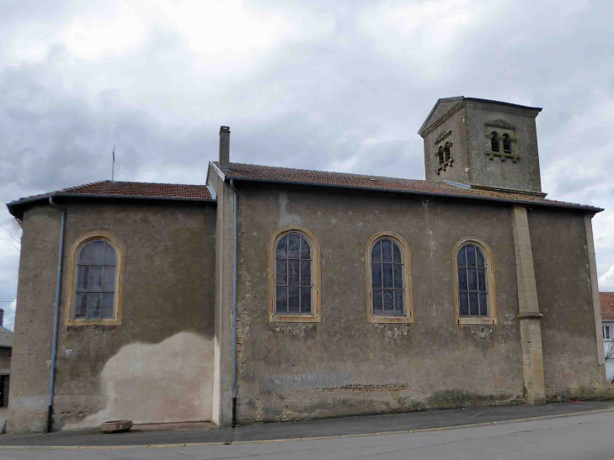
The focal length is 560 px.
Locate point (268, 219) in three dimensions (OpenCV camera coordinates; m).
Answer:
(-1.03, -0.29, 14.79)

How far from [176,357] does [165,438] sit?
2.87m

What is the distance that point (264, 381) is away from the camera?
13.8 metres

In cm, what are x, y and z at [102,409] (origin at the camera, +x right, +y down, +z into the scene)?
(-512, 449, 1395)

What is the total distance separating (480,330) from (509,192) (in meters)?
7.95

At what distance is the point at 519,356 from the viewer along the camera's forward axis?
16208 millimetres

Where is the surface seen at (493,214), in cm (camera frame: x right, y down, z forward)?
(573, -49, 1710)

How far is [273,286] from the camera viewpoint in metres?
14.5

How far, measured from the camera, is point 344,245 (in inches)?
603

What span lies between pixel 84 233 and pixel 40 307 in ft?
7.13

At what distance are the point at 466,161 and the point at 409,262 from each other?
770 cm

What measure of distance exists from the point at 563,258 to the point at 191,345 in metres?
11.7

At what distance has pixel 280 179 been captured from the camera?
14867mm

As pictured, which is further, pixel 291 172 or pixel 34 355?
pixel 291 172

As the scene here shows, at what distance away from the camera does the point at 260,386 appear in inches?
541

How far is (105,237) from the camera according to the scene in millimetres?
14863

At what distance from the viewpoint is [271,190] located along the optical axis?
14.9 meters

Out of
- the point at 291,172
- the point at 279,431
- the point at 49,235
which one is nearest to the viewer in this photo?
the point at 279,431

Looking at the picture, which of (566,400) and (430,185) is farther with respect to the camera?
(430,185)

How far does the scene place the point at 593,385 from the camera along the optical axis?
16.9 m

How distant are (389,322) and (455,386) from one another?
8.50ft

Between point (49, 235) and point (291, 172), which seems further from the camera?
point (291, 172)

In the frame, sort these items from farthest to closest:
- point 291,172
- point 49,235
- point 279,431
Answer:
point 291,172 > point 49,235 > point 279,431
